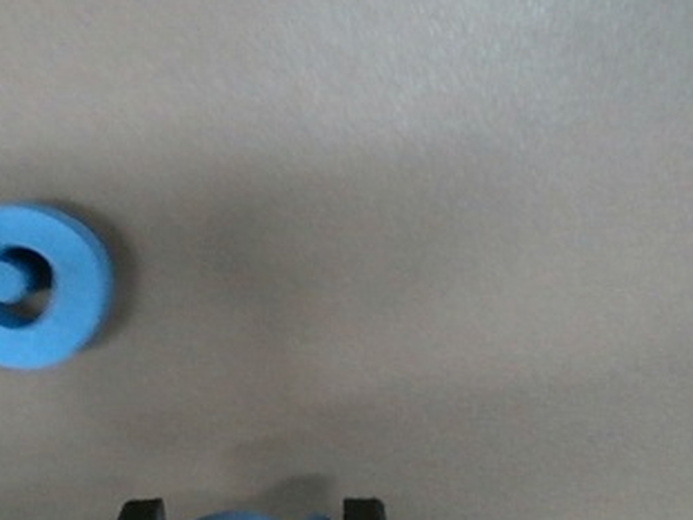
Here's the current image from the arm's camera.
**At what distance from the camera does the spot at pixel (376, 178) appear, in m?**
0.168 m

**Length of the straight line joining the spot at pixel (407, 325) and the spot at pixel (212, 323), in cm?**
3.9 cm

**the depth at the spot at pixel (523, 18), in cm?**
16.5 cm

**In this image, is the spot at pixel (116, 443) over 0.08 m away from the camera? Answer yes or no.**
yes

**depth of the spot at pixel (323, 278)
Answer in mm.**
171 mm

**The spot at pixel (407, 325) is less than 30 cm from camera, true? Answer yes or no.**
yes

